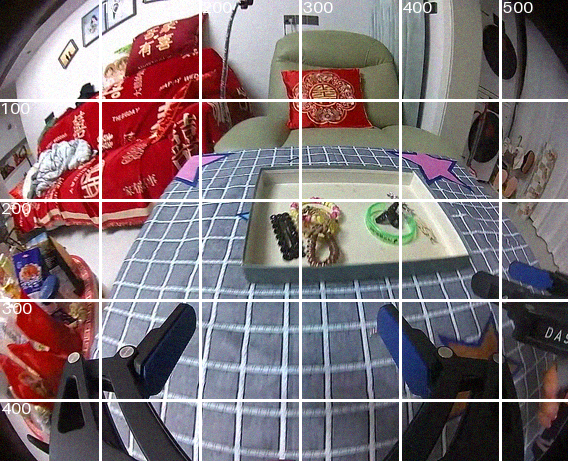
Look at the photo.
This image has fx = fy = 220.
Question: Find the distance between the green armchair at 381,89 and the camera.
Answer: 91.8cm.

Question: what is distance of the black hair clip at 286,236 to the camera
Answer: 28.1cm.

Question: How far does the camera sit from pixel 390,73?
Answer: 89.3cm.

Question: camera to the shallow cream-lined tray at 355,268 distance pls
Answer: 21.8cm.

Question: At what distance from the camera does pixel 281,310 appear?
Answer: 22.1cm.

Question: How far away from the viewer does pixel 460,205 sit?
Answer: 33.2cm.

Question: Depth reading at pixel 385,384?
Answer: 15.8cm.

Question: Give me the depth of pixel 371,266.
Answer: 21.7cm.

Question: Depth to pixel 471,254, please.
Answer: 25.0cm.

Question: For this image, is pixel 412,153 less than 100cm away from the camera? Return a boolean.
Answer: True

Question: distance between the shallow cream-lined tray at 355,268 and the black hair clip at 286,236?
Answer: 10.0cm.

